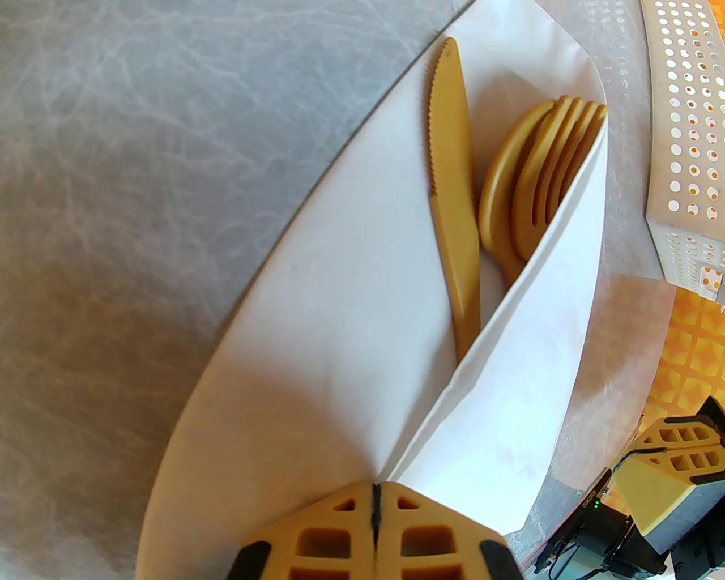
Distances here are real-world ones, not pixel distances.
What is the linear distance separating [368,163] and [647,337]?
38.4 centimetres

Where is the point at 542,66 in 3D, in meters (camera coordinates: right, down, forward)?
(0.057, -0.076, 0.094)

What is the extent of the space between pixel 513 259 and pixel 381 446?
0.058 m

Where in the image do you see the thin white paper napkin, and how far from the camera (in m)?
(351,317), 0.074 m

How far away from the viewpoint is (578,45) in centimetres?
10.8

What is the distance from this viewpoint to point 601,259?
0.154m

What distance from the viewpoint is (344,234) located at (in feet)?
0.225

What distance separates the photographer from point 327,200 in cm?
6.5

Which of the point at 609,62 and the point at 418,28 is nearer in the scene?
the point at 418,28

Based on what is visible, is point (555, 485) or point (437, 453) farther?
point (555, 485)

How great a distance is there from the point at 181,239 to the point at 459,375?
7.5cm

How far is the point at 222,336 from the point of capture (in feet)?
0.196

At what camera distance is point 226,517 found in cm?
6.6

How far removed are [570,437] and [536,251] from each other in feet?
0.537

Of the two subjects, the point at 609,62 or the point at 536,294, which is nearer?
the point at 536,294

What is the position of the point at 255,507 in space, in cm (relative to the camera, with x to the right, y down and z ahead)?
(-2.3, 4.4, 7.0)

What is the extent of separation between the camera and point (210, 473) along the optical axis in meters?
0.063

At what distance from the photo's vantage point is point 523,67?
0.289 ft
